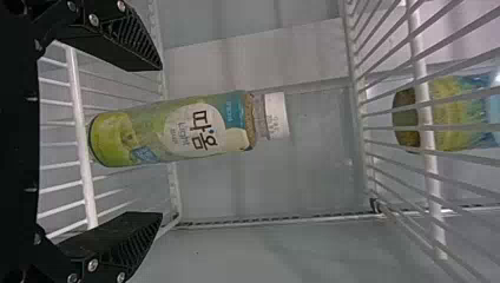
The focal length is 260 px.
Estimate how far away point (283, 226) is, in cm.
33.7
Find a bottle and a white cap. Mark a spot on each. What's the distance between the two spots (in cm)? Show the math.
Bottle: pixel (198, 126), depth ~ 21.2 cm
White cap: pixel (276, 118), depth ~ 21.0 cm
Difference across the image ~ 6.4 cm
Depth difference = 21.2 - 21.0 = 0.2 cm
Total distance = sqrt(difference across the image**2 + depth difference**2) = sqrt(6.4**2 + 0.2**2) = 6.4 cm
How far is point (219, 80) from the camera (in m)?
0.39
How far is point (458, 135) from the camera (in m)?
0.19
